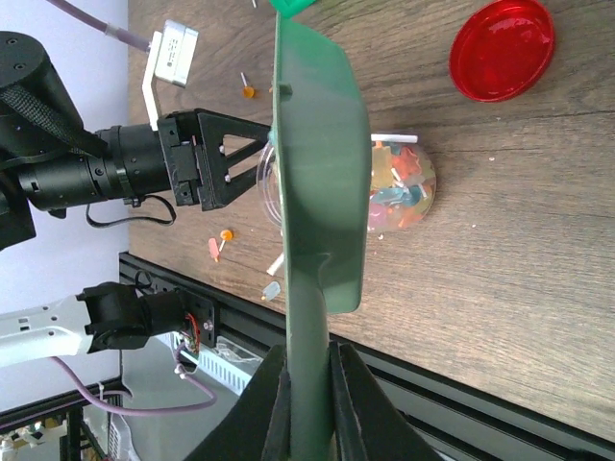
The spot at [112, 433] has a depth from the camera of 87.0 cm.
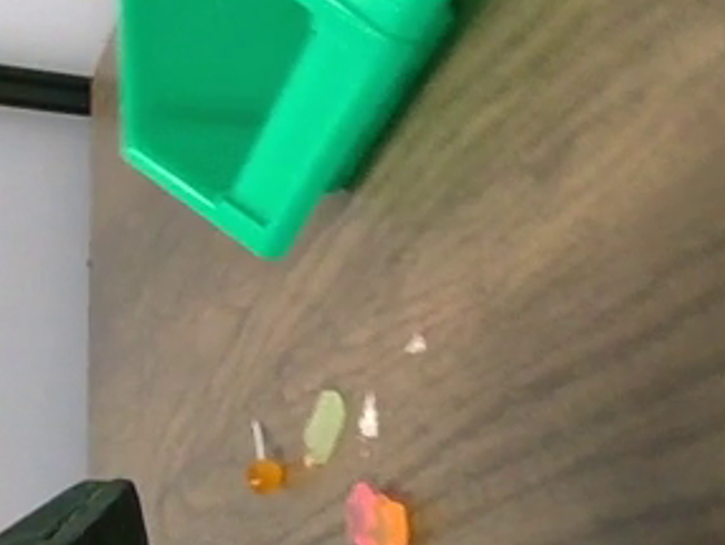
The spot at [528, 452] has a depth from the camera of 26.1 cm.
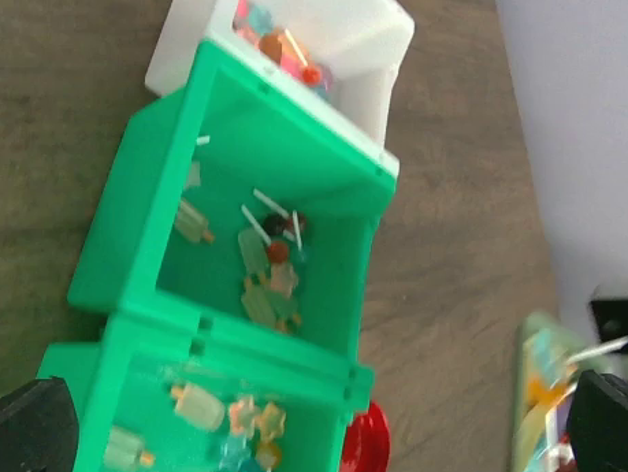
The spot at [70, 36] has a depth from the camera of 26.4 cm.
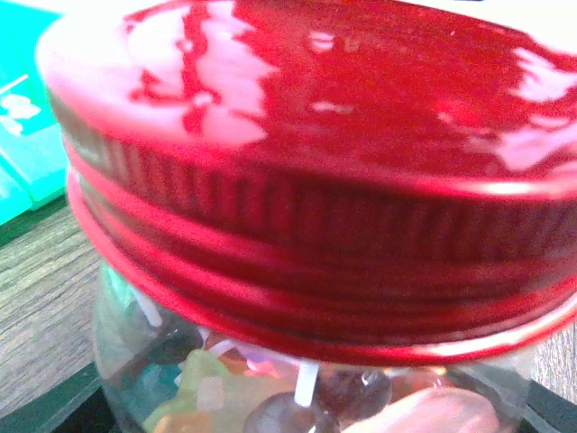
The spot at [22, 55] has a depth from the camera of 26.8 cm.
